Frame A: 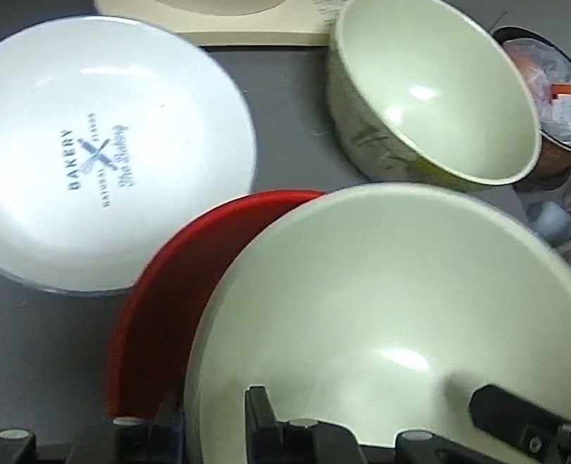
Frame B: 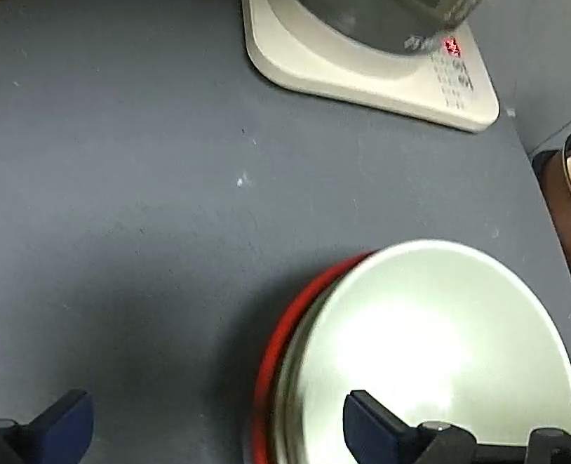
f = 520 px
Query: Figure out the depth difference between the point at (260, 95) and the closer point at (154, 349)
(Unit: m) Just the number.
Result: 0.094
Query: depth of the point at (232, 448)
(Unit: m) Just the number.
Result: 0.260
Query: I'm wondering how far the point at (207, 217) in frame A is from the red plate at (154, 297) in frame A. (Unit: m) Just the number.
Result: 0.038
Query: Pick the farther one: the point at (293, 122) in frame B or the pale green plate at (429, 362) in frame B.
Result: point at (293, 122) in frame B
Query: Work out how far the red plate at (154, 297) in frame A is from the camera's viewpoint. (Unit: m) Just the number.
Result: 0.191
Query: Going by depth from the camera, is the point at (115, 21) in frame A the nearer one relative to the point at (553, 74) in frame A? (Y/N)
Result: Y
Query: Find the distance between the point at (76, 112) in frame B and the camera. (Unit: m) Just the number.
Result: 0.303
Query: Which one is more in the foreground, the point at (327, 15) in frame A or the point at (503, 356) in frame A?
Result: point at (503, 356) in frame A
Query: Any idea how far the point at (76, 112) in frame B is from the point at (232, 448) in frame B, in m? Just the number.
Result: 0.222
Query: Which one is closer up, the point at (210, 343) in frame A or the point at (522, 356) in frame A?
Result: point at (210, 343) in frame A
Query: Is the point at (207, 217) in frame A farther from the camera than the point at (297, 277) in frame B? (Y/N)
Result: N
